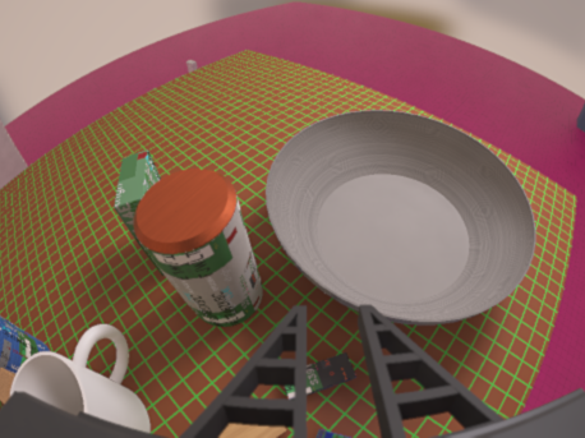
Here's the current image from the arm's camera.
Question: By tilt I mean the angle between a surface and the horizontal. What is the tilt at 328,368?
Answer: ~0 degrees

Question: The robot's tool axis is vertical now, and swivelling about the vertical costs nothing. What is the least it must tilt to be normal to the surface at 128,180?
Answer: ~0 degrees

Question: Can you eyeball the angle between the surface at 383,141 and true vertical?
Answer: ~37 degrees

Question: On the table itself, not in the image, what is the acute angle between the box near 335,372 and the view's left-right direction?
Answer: ~17 degrees

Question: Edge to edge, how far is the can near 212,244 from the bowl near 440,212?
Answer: ~20 mm

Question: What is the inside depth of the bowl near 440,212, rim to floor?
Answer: ~62 mm

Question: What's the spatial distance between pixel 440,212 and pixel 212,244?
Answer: ~246 mm

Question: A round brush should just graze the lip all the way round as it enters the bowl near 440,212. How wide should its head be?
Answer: ~242 mm

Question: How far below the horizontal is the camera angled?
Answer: ~50 degrees

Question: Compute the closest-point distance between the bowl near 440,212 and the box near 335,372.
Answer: ~37 mm

